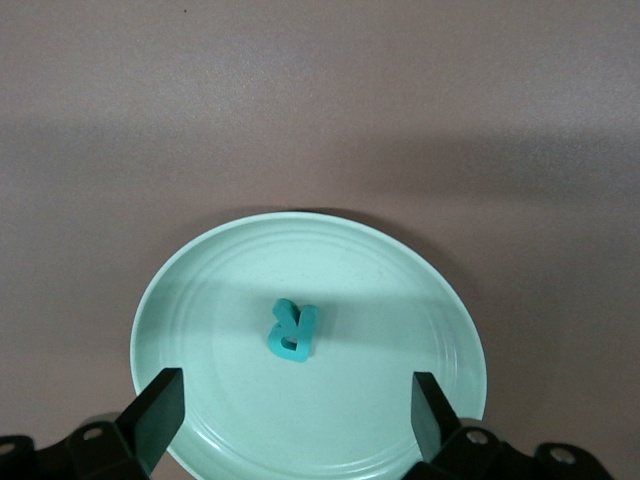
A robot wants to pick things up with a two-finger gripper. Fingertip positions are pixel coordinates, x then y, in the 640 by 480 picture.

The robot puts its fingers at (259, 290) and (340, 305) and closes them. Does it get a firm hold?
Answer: No

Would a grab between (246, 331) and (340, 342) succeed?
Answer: Yes

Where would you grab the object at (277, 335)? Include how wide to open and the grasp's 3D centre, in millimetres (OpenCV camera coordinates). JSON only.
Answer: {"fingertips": [[254, 320], [332, 339]], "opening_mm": 48, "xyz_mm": [-18, 50, 228]}

